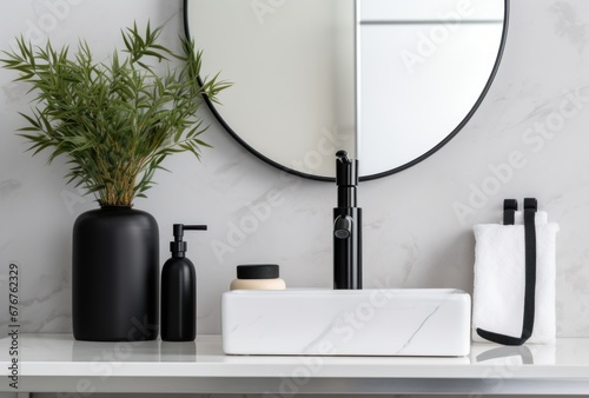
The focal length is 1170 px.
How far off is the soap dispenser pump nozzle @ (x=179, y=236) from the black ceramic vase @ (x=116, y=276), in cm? 12 centimetres
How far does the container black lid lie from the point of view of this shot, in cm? 191 centimetres
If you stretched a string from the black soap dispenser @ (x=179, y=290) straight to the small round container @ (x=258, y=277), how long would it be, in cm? 13 centimetres
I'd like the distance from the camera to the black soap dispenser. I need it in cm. 193 centimetres
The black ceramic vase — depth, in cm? 192 centimetres
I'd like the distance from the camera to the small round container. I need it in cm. 191 centimetres
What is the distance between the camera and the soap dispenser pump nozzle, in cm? 194 centimetres
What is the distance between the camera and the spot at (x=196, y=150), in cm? 210 centimetres
